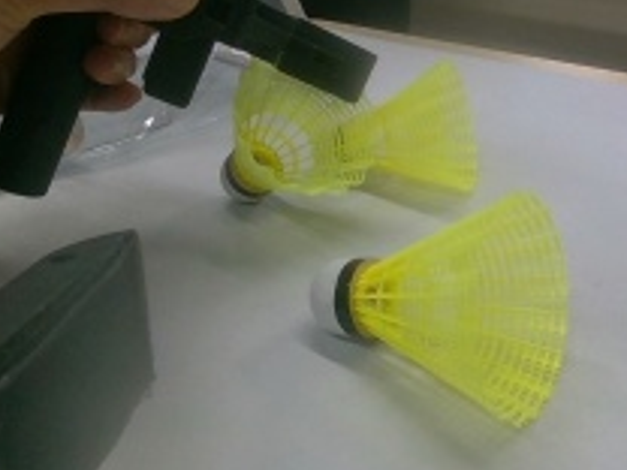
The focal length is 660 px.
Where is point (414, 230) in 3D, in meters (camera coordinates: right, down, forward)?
(0.045, -0.002, 0.285)

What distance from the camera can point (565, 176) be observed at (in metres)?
0.32

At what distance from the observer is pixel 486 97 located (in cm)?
42.5

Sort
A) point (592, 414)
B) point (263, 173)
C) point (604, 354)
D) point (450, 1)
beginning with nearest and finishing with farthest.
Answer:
point (592, 414), point (604, 354), point (263, 173), point (450, 1)

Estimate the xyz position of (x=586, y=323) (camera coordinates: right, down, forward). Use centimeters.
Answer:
(9.5, 3.1, 21.9)

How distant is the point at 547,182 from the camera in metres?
0.31

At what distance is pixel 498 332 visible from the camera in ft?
0.67

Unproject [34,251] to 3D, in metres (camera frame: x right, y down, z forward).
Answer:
(-0.118, 0.007, 0.298)

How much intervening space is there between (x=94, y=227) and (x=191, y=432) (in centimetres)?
14.6

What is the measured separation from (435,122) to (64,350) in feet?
0.85

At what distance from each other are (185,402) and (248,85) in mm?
145

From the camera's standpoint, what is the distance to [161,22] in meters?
0.23

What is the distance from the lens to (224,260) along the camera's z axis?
0.28m

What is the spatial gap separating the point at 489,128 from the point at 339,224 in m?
0.14

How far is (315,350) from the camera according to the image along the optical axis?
22.2cm

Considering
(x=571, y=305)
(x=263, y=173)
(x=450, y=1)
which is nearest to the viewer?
(x=571, y=305)

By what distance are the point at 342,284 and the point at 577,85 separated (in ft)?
1.00

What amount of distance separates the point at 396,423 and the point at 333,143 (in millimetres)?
160

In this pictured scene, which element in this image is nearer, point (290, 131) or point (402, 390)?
point (402, 390)

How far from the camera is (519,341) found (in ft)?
0.67

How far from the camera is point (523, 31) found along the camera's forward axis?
1713 mm

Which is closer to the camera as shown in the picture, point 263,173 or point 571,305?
point 571,305

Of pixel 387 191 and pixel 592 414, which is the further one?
pixel 387 191
